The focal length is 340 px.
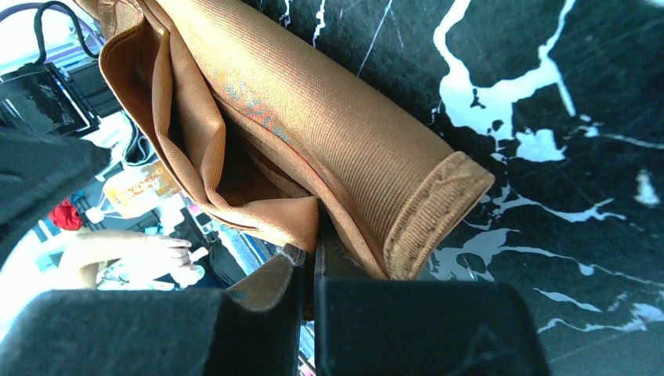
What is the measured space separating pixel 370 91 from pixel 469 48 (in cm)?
2.9

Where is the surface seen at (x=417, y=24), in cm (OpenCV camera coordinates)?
(1.6, -3.1, 6.2)

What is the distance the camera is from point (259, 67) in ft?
0.324

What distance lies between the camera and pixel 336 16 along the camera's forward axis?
0.257 ft

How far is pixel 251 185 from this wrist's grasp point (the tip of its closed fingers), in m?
0.034

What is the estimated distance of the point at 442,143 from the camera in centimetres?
7.3

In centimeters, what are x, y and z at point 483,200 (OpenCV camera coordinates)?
(3.3, 0.2, 7.4)

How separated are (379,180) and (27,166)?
197 millimetres

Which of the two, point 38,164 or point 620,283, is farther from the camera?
point 38,164

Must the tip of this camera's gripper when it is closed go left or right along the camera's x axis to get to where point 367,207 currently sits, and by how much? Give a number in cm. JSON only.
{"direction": "right", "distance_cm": 1.7}

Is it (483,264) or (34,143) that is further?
(34,143)

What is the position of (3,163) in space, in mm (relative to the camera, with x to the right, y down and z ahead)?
(-168, -14, 172)

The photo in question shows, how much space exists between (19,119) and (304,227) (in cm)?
39.9

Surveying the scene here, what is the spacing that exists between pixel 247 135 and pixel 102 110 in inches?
14.49

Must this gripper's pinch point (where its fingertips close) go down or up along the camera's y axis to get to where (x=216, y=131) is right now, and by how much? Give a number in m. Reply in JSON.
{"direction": "up", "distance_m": 0.041}

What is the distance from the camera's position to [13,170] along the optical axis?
0.174 metres

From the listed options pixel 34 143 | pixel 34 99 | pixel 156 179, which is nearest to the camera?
pixel 34 143

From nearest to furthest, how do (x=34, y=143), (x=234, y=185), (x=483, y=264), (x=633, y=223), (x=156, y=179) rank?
(x=633, y=223)
(x=483, y=264)
(x=234, y=185)
(x=34, y=143)
(x=156, y=179)

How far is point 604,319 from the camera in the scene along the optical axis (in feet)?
0.214

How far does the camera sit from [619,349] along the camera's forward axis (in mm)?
67

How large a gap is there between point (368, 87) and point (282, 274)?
0.052 meters

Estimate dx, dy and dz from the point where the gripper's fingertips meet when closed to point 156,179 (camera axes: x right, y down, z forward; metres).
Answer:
(-0.377, -0.043, 0.588)

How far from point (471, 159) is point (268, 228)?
75 millimetres

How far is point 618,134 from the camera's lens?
46mm

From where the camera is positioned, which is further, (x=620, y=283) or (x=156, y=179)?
(x=156, y=179)

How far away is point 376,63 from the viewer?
0.251ft

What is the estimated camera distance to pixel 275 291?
0.246ft
